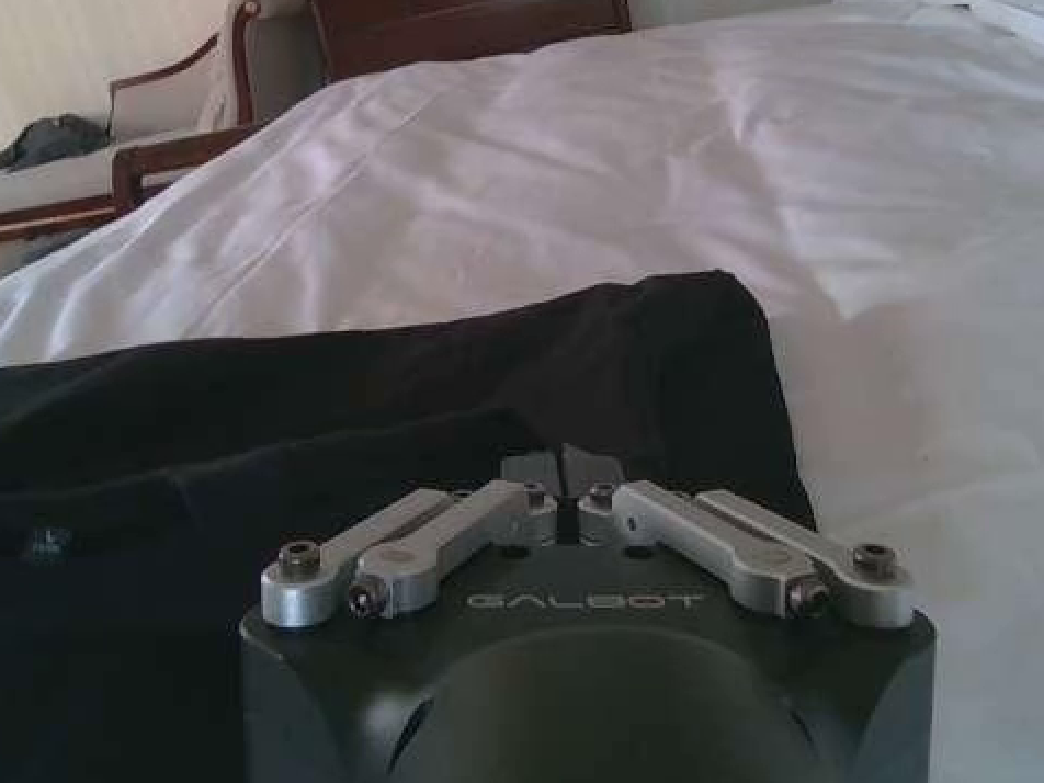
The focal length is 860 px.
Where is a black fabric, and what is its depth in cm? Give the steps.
Pixel: (53, 137)
Endpoints: (1, 151), (101, 127)
Size in pixels = √((101 − 1)² + (151 − 127)²) = 103 px
True size ≈ 43.5 cm
Distance = focal length × true size ÷ size in pixels = 860 × 43.5 ÷ 103 = 363.2 cm
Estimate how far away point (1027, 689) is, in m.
0.216
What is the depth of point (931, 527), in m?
0.271
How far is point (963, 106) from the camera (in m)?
0.683
